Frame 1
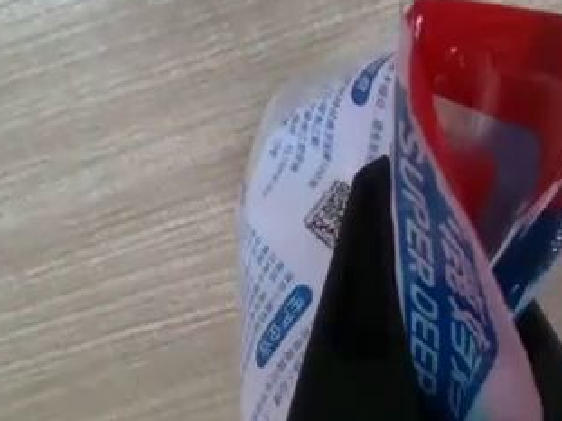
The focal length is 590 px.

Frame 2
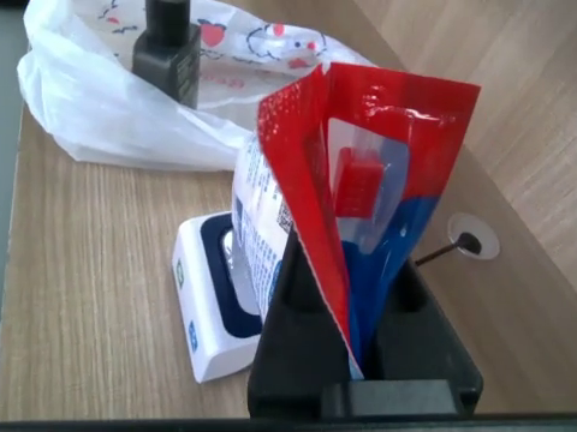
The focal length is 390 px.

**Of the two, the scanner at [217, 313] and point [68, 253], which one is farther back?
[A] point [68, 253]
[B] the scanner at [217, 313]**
A

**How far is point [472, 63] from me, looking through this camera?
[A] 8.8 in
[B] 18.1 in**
B

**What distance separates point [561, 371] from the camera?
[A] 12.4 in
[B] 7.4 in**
A

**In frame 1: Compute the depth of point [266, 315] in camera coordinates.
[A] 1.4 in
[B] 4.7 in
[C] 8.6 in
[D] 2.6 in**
B

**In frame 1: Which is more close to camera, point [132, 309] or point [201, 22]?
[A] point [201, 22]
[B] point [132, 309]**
A

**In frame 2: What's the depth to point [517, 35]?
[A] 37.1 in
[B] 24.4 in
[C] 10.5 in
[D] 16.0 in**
D

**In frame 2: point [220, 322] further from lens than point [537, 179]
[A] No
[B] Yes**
A

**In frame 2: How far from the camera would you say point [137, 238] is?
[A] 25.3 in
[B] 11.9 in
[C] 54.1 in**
B

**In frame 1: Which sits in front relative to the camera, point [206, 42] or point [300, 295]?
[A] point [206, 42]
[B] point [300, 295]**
B

